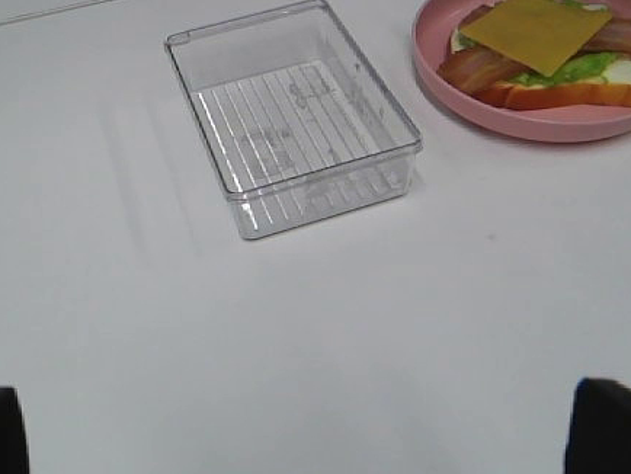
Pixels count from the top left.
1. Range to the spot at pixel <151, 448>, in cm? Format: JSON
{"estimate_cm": 37.9}
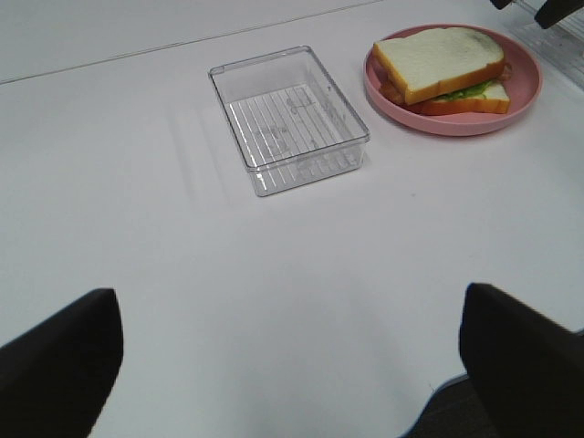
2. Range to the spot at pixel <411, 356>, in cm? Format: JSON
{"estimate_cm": 35.8}
